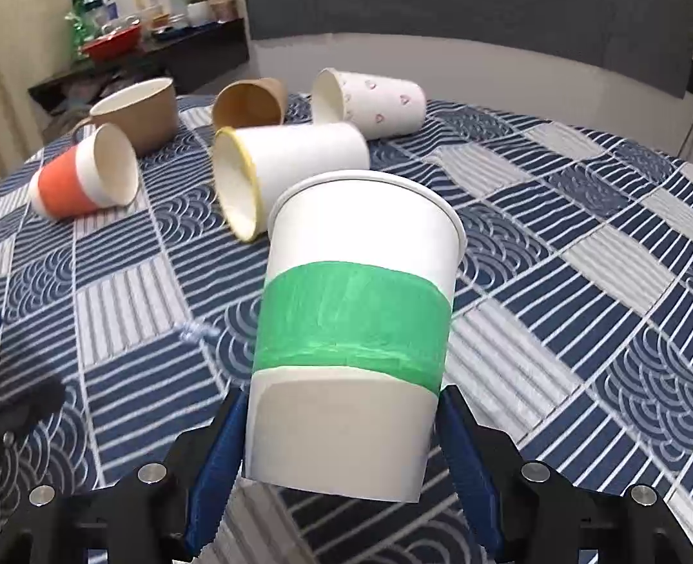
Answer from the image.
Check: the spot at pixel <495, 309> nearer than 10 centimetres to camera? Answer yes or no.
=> no
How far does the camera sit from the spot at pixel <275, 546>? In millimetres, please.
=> 126 millimetres
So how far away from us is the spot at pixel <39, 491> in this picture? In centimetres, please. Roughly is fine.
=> 6 centimetres
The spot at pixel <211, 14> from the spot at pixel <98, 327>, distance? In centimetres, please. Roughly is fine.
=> 103 centimetres
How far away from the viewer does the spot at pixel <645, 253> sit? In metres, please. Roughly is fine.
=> 0.24 metres
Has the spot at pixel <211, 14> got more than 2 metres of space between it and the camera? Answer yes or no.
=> no
